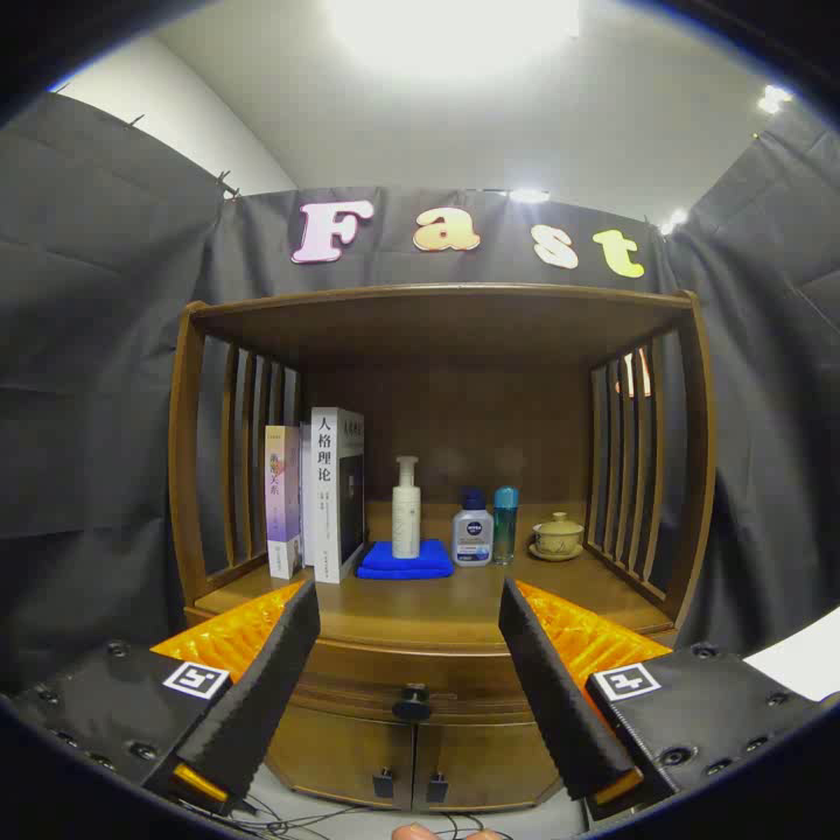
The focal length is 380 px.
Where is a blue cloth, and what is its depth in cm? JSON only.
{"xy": [428, 564], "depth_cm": 50.7}
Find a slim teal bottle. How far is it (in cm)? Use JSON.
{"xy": [506, 497], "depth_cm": 55.0}
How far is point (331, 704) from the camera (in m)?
0.317
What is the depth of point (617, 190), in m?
1.932
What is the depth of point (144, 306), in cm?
80.9
